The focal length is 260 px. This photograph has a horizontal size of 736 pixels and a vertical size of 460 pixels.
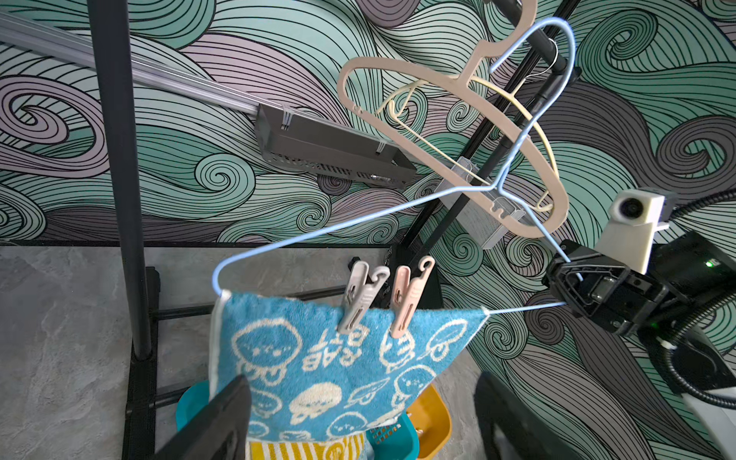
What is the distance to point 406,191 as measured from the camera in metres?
0.986

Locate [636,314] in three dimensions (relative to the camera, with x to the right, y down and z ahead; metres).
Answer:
(0.292, 0.079, 0.275)

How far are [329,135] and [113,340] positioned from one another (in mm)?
586

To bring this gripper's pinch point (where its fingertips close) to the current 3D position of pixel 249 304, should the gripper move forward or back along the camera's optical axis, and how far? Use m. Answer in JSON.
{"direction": "forward", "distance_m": 0.090}

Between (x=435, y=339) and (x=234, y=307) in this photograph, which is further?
(x=435, y=339)

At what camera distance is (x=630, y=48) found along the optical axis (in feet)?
2.045

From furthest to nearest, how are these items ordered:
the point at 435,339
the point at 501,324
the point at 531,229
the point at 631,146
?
1. the point at 501,324
2. the point at 631,146
3. the point at 531,229
4. the point at 435,339

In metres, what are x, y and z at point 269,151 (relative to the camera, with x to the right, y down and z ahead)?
(-0.177, -0.148, 0.489)

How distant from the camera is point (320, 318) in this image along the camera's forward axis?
21.0cm

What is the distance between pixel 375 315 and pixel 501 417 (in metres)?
0.158

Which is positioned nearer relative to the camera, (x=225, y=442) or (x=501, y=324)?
(x=225, y=442)

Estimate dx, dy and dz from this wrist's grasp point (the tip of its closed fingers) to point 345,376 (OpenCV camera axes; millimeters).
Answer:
(-18, 80, 159)

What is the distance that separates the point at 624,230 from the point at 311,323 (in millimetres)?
359

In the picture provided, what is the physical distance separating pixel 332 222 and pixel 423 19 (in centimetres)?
59.3

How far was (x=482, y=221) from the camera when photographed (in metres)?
0.827

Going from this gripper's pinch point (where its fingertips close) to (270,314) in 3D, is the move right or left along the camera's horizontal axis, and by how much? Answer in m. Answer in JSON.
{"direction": "left", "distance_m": 0.069}

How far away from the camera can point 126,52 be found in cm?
20.2

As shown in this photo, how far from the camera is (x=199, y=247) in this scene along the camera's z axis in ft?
2.264

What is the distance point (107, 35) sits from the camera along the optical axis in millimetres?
189

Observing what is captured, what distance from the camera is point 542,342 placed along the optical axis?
2.499ft

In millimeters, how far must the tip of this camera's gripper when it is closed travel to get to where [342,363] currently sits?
162

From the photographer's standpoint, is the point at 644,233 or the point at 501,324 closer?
the point at 644,233

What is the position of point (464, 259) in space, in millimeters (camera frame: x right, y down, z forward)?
(377, 87, 962)

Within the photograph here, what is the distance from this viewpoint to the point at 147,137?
1.758 feet

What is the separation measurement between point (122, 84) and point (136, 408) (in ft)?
1.448

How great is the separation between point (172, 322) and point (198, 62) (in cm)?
49.0

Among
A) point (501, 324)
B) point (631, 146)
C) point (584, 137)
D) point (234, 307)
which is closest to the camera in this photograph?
point (234, 307)
